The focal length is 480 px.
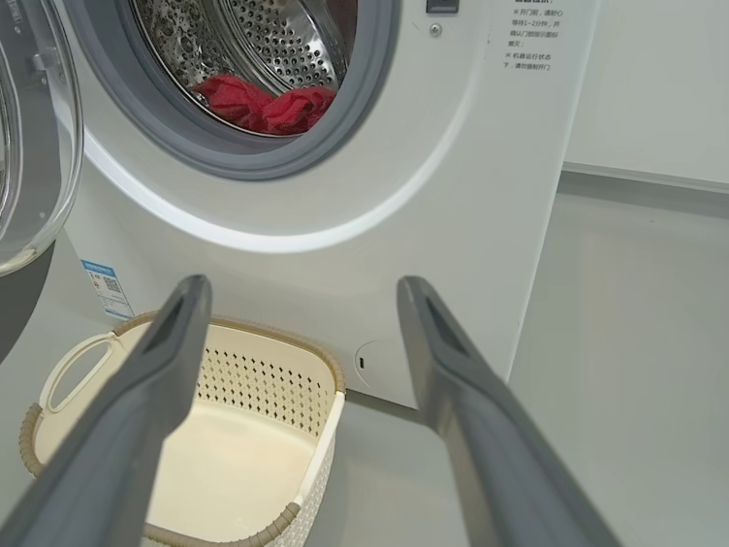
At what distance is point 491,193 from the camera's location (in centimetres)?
39.2

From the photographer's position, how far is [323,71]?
749 mm

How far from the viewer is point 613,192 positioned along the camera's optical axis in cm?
106.3

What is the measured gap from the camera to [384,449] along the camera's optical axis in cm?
57.7

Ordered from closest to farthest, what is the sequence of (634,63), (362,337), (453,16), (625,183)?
1. (453,16)
2. (362,337)
3. (634,63)
4. (625,183)

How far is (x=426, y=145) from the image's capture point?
1.311 feet

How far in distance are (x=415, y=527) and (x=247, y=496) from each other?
182 millimetres

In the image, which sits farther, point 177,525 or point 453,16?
point 177,525

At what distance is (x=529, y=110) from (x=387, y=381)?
1.102 feet

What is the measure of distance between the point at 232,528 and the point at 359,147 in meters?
0.40

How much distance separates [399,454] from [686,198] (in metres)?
0.82

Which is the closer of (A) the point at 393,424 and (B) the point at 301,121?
(B) the point at 301,121

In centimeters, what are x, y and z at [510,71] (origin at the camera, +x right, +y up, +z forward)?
(9.4, 13.4, 33.6)

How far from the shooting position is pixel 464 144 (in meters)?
0.37

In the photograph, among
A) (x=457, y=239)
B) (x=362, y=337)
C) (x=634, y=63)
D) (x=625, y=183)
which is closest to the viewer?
(x=457, y=239)

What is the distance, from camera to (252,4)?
2.388 feet

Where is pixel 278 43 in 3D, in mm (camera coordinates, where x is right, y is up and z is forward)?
(-136, 366, 752)

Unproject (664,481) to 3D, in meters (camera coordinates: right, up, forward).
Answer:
(0.321, -0.225, 0.560)

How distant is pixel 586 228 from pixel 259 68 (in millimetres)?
655

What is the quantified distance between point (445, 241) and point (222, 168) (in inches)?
9.01

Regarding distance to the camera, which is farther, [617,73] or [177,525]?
[617,73]

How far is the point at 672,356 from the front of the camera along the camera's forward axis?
0.71 m

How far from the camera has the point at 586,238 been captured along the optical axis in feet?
3.06
